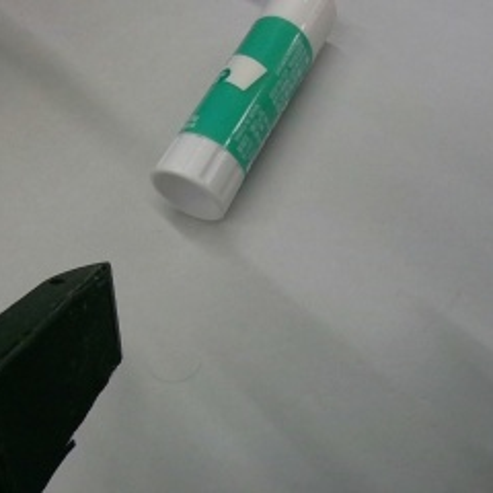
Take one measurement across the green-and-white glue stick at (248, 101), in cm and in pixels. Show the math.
Physical span: about 2.3 cm
Endpoints: (216, 82), (278, 119)
Span in pixels = sqrt((278 - 216)^2 + (119 - 82)^2) = 72 px
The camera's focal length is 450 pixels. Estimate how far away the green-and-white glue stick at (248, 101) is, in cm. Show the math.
Distance = focal length * physical span / span in pixels = 450 * 2.3 / 72 = 14.4 cm
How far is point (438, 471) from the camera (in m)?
0.108
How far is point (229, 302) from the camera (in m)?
0.133
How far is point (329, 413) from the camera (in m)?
0.116
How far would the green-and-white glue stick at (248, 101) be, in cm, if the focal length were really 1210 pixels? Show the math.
Distance = focal length * physical span / span in pixels = 1210 * 2.3 / 72 = 38.7 cm
